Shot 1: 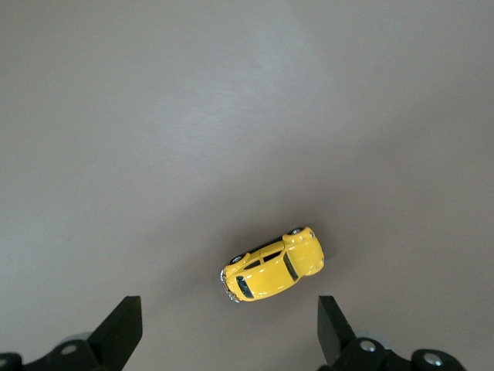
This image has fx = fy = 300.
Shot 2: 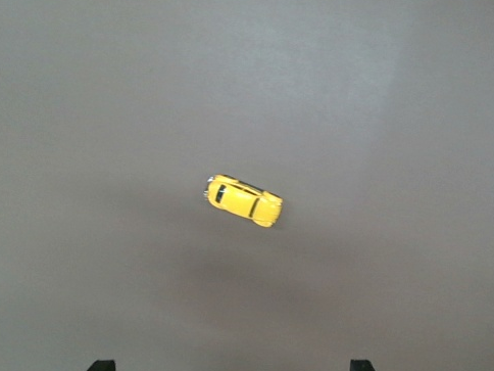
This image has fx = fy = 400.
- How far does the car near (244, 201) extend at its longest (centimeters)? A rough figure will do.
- 11 cm.
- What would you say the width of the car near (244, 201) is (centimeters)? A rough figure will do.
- Around 5 cm, I'd say.
